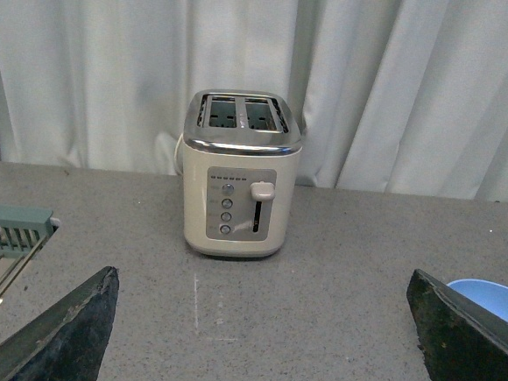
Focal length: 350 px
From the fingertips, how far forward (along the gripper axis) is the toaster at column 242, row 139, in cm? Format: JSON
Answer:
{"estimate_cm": 32.7}
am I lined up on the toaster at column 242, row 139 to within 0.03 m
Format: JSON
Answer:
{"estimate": false}
